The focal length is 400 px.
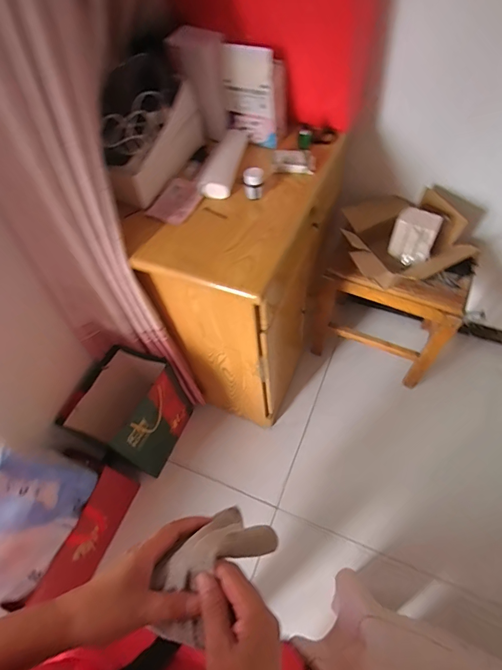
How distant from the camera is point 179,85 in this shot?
0.688m

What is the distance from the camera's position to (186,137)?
2.394ft

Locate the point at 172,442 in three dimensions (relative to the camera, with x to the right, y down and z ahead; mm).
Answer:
(-237, 323, 1198)

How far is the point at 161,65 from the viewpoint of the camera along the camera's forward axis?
673 mm

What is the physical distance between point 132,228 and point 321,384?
2.740 ft

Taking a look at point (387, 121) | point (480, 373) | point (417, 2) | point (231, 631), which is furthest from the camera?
point (480, 373)

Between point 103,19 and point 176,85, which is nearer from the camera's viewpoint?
point 103,19

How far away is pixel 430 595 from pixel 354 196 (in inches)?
41.66

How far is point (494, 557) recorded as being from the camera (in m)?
1.088

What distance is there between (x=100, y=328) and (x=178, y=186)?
36.9cm

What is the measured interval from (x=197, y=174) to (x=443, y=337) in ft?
2.334

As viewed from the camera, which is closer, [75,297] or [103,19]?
[103,19]

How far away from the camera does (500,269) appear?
113.8cm

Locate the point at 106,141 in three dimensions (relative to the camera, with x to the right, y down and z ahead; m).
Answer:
(-0.238, -0.319, 0.658)

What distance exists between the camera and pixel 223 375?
1.021 metres

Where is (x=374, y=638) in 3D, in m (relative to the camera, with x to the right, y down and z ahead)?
(0.185, 0.455, 0.598)

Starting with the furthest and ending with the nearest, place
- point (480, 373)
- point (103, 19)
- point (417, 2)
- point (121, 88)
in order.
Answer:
1. point (480, 373)
2. point (417, 2)
3. point (121, 88)
4. point (103, 19)

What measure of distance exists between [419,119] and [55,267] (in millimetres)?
847

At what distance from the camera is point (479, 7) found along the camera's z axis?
0.752m

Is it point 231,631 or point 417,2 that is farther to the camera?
point 417,2

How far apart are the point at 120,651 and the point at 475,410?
123.7 cm

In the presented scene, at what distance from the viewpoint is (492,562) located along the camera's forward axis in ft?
3.548

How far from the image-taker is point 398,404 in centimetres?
133.6
